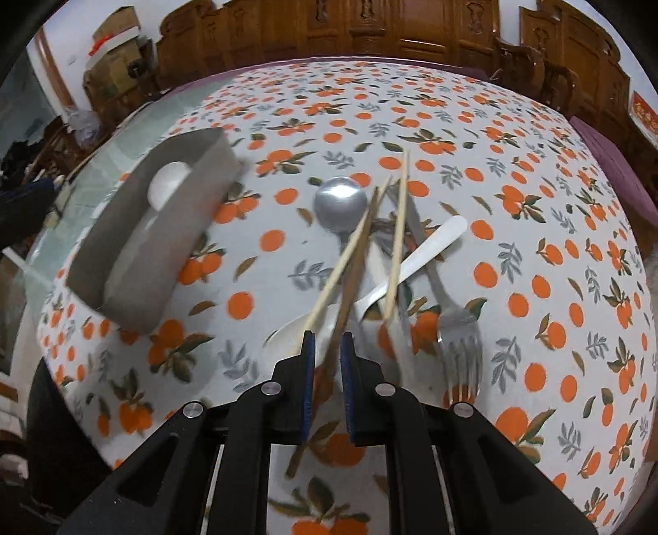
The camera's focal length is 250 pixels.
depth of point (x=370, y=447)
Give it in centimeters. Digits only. 12
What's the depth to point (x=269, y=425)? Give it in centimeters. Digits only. 7
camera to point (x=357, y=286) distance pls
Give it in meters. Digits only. 0.16
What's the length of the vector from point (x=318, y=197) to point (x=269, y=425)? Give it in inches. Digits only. 6
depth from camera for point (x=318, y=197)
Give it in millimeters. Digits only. 188
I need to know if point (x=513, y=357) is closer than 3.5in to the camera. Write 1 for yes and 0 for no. 0
